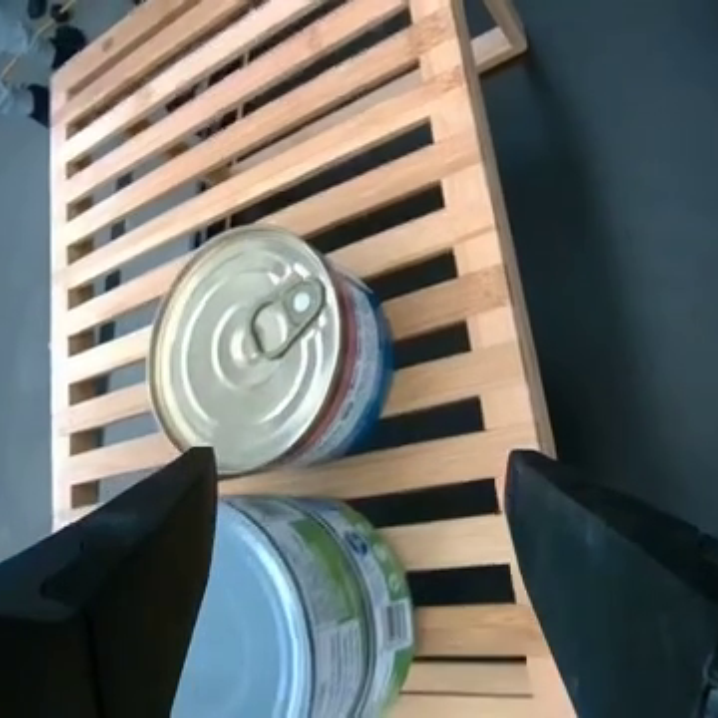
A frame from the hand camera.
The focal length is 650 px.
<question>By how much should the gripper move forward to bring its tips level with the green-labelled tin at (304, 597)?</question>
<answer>About 0.041 metres.</answer>
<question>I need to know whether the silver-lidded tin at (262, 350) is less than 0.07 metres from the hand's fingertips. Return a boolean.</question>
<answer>false</answer>
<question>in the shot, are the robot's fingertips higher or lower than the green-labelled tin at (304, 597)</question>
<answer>The robot's fingertips are higher in the shot.</answer>
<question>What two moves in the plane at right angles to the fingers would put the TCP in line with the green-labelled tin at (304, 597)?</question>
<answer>Go 0.012 metres left and 0.059 metres down.</answer>
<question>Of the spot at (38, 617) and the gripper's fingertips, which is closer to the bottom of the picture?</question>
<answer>The spot at (38, 617) is closer to the bottom edge than the gripper's fingertips.</answer>
